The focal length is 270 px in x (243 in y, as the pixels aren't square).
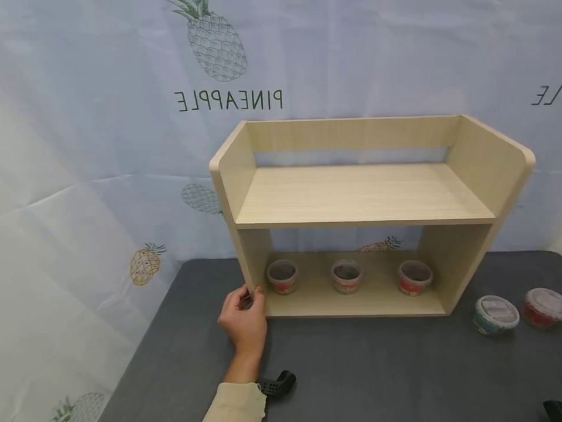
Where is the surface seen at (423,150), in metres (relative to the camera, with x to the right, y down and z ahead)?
(0.275, -0.131, 0.495)

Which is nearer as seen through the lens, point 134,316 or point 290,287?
point 290,287

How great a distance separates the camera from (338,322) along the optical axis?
0.567 meters

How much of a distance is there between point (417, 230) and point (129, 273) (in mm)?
728

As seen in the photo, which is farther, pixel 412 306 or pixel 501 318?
pixel 412 306

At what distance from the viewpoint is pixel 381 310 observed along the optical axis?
1.839 ft

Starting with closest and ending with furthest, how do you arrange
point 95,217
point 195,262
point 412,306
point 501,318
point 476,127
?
point 476,127
point 501,318
point 412,306
point 95,217
point 195,262

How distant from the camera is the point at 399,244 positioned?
2.229 ft

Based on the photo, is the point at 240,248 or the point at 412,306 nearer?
the point at 240,248

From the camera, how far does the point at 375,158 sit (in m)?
0.525

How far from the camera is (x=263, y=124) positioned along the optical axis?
49.1 cm

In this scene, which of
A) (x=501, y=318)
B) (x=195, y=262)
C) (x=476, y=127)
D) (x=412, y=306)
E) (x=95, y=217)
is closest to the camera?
(x=476, y=127)

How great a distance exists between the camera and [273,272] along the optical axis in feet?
1.947

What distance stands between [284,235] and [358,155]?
0.976 feet

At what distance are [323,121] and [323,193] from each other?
153 millimetres

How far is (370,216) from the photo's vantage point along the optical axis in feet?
1.233

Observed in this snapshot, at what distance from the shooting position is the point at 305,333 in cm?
55.2

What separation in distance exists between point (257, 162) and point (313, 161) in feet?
0.372

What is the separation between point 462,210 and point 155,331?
633mm

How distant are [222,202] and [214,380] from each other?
1.270 ft

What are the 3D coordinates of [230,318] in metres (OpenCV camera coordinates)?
(-0.085, 0.205, 0.477)

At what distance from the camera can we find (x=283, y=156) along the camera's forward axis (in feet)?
1.781

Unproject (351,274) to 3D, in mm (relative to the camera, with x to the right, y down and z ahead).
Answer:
(154, 154, 579)
